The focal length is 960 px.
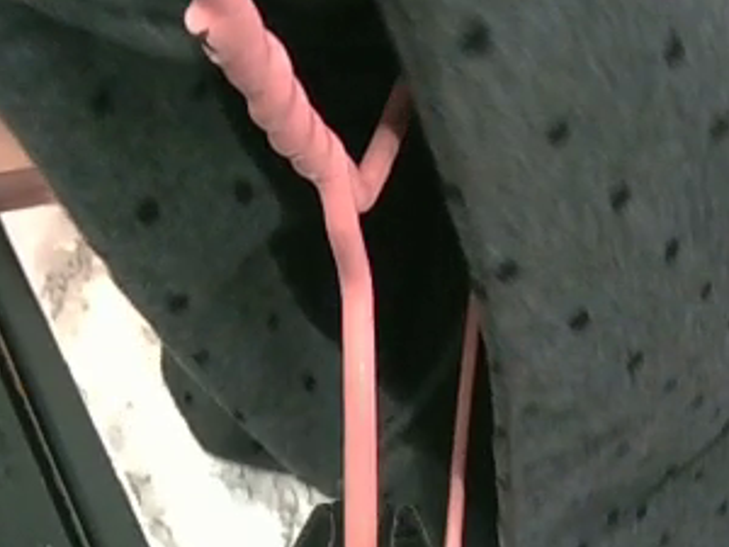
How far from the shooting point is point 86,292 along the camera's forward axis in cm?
42.0

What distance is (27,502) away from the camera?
394 millimetres

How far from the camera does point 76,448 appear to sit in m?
0.399

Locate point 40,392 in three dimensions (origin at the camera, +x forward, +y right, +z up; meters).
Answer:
(0.410, -0.138, -0.051)

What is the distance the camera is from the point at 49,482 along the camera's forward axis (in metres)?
0.396

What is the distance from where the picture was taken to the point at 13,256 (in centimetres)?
43.2

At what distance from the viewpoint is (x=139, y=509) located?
387 millimetres

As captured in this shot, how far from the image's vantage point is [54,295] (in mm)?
422

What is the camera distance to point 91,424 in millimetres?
401

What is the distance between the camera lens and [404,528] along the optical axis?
127 millimetres

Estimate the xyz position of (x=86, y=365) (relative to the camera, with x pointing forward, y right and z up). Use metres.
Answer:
(0.410, -0.118, -0.040)
